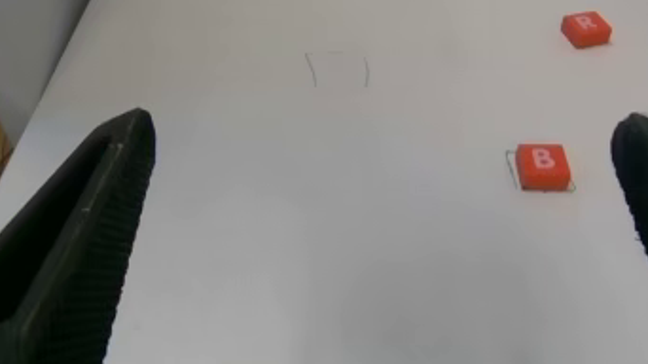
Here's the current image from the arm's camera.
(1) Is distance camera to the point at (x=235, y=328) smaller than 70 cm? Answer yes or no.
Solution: Yes
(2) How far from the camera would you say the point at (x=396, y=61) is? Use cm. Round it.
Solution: 51 cm
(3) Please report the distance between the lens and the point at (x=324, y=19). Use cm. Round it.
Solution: 56 cm
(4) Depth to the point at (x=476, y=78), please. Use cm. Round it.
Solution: 49 cm
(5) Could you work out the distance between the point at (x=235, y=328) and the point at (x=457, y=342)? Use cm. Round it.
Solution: 12 cm
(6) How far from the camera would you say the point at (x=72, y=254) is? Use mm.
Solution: 87 mm
